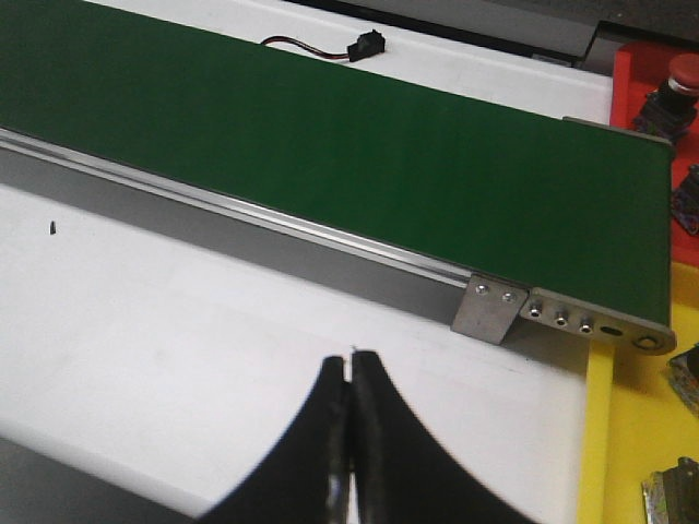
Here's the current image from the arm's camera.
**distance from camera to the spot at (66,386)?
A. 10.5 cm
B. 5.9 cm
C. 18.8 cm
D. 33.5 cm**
D

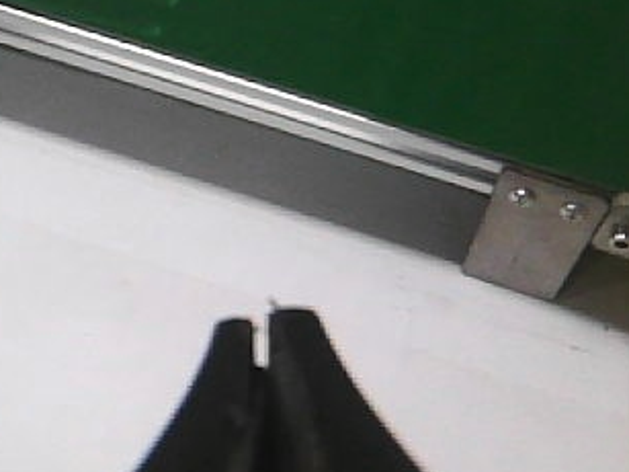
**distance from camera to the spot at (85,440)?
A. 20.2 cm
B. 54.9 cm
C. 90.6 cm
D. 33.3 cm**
D

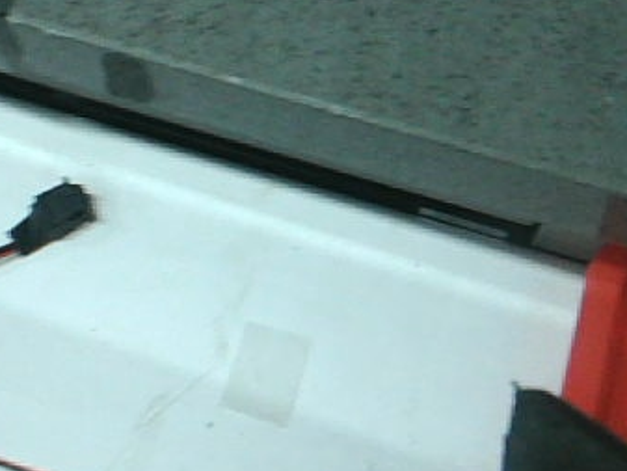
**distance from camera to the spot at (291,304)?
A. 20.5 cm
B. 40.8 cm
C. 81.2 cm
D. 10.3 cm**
B

